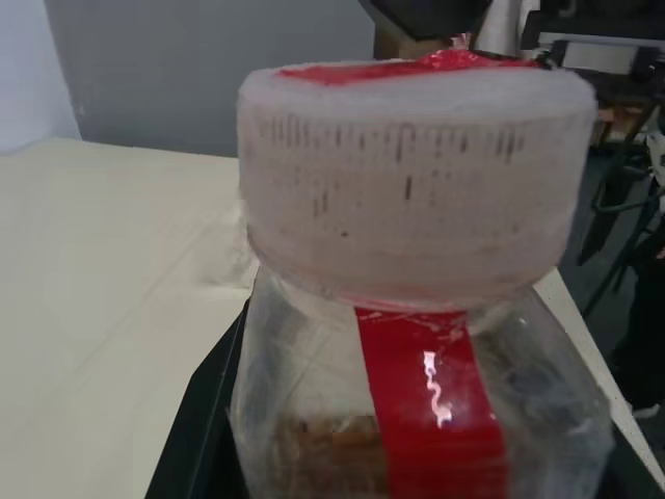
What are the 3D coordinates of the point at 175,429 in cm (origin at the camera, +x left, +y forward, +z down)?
(2.4, 6.2, 2.7)

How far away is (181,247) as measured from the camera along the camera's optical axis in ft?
1.36

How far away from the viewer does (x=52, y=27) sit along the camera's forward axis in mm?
673

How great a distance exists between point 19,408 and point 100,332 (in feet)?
0.23

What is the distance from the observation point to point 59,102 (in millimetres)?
725

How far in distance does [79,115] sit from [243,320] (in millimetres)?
861

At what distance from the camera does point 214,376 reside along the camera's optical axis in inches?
2.69

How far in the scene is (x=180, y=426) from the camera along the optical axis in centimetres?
6.2

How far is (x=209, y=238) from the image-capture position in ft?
1.42

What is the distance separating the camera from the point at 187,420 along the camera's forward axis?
63 millimetres

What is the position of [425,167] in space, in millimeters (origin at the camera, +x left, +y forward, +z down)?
(-16, 70, -14)

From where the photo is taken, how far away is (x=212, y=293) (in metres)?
0.36

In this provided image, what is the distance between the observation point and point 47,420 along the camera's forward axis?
251 mm

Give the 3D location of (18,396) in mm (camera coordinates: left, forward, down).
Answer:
(206, 264, 95)

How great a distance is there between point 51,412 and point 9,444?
2.5 centimetres

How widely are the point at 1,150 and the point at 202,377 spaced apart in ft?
2.52
